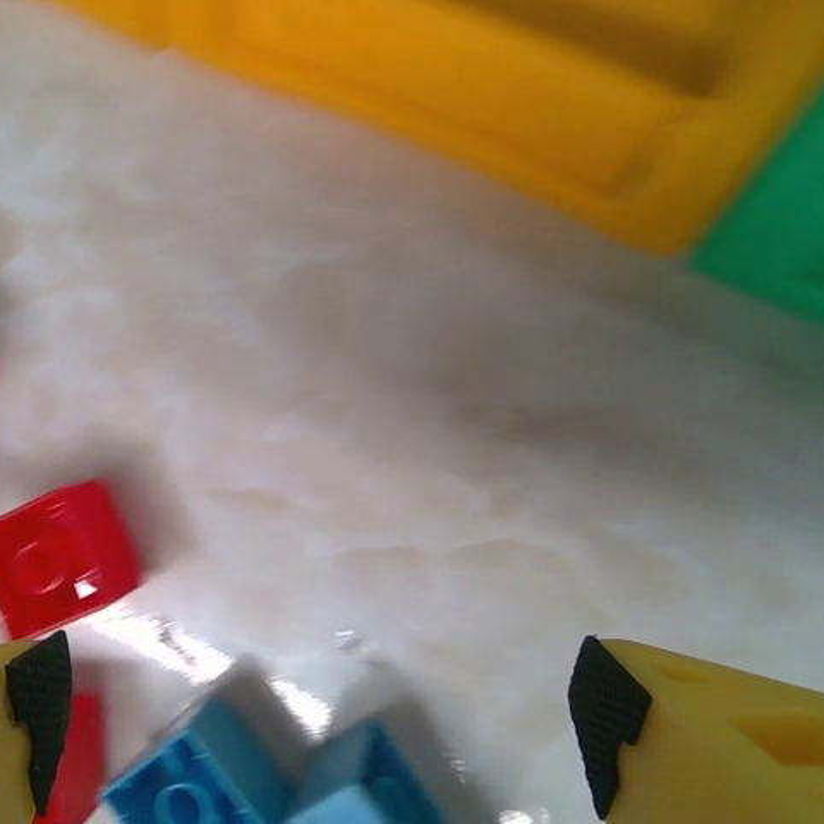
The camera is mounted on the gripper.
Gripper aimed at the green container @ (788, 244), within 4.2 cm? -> No.
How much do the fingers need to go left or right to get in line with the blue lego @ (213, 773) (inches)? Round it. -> left by 1
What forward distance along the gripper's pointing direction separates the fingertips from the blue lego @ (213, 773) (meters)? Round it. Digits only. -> 0.04
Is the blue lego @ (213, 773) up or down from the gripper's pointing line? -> down
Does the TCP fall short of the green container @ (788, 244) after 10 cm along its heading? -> No.
